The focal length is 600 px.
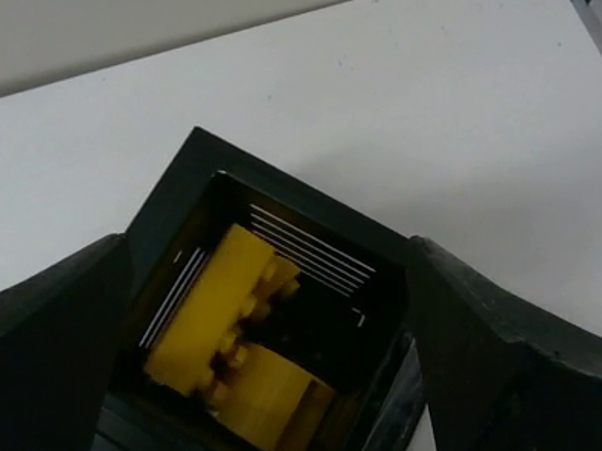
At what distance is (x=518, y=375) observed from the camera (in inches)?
3.13

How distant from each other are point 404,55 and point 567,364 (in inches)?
12.21

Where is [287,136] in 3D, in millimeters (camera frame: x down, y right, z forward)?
(-51, -8, 340)

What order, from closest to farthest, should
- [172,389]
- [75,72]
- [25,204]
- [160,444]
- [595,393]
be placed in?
[595,393] → [160,444] → [172,389] → [25,204] → [75,72]

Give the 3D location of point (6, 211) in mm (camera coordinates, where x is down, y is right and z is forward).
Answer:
(-8, -158, 318)

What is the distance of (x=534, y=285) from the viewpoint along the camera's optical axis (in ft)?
1.075

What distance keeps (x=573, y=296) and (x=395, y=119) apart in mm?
137

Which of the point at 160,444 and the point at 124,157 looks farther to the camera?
the point at 124,157

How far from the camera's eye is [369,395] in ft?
0.603

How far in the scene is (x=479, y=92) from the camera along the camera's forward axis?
35.6cm

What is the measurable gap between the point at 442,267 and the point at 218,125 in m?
0.239

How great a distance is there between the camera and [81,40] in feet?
1.033

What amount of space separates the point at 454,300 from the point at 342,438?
0.305ft

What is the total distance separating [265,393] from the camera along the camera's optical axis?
0.207m

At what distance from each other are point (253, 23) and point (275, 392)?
0.235m

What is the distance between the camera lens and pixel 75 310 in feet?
0.375

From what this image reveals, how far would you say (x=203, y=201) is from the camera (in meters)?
0.199

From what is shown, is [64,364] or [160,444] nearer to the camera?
[64,364]

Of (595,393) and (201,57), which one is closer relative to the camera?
(595,393)

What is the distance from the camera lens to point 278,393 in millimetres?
208

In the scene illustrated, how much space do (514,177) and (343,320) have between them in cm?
13.5

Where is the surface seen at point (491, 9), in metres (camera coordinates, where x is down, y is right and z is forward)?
(-0.137, 0.121, 0.371)

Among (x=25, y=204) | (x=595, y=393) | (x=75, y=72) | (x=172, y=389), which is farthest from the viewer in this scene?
(x=75, y=72)
